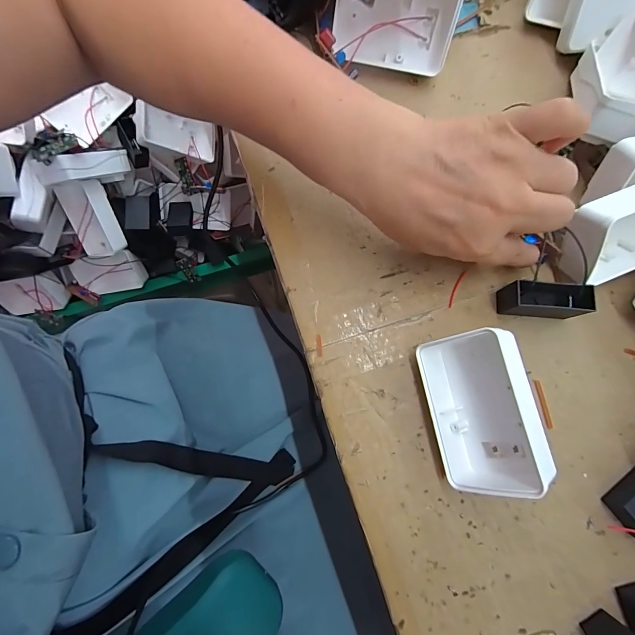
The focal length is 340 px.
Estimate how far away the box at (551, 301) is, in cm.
23.3
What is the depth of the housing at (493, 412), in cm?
20.7
